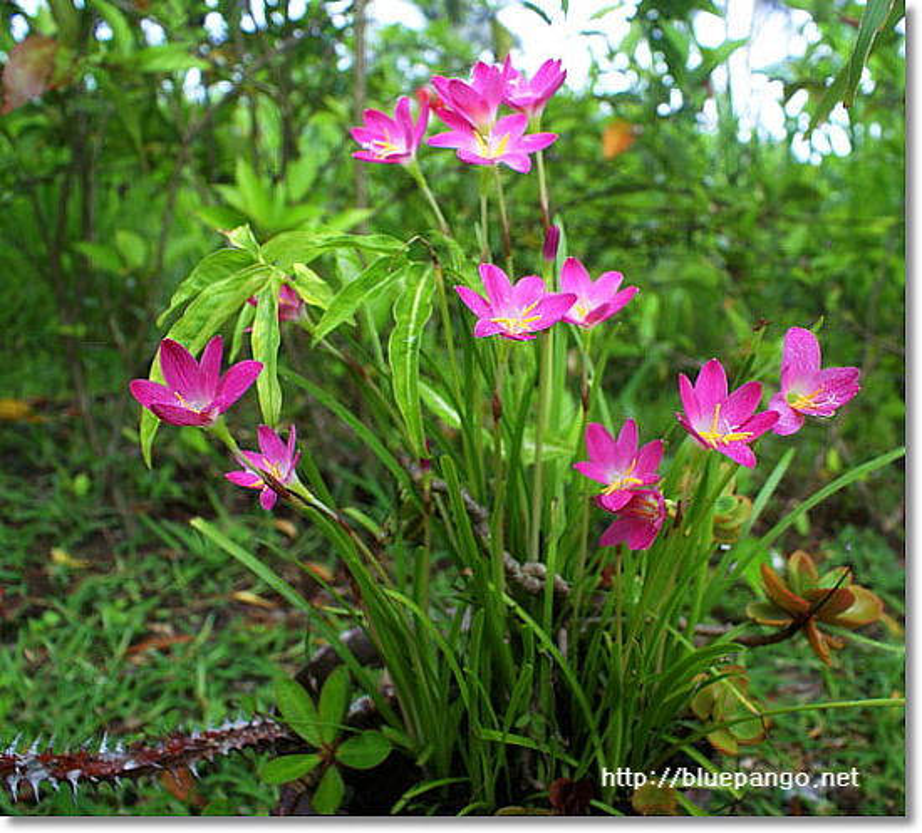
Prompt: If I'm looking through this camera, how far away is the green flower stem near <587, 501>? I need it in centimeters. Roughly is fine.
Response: About 60 centimeters.

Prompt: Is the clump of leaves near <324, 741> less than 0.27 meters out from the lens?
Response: No.

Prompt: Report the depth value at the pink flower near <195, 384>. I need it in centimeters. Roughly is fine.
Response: About 54 centimeters.

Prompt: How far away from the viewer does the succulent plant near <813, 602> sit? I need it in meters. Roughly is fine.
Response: About 0.65 meters.

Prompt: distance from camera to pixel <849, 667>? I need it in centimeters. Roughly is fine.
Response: About 96 centimeters.

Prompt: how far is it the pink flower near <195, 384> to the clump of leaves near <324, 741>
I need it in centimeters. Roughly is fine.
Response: About 21 centimeters.

